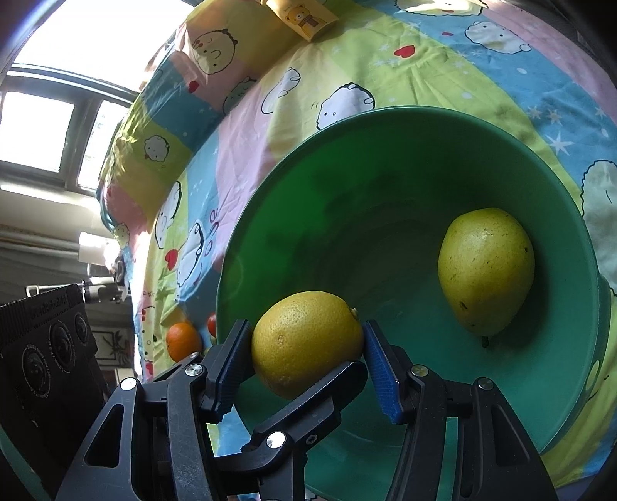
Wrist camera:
I wonder if pixel (325, 258) is further away from the camera than pixel (286, 424). Reply YES or NO. YES
Depth check: which is nearer the camera, pixel (317, 311) or pixel (414, 393)? Pixel (414, 393) is nearer the lens.
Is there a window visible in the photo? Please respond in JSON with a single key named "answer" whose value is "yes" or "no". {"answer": "yes"}
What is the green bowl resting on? The green bowl is resting on a colourful cloth printed with cartoon figures.
What's the distance between the yellow lemon at (304, 342) and pixel (390, 160)? roughly 4.6 inches
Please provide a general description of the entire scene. A black robotic gripper holds a round yellow fruit over a large green bowl, in which another yellowish-green fruit is lying. The bowl stands on a multicoloured cloth decorated with cartoon figures, hearts and stars, and an orange, round object lies on the cloth beside it. A bright window is visible in the background.
Report the depth value at the yellow lemon at (304, 342). That's 3.8 inches.
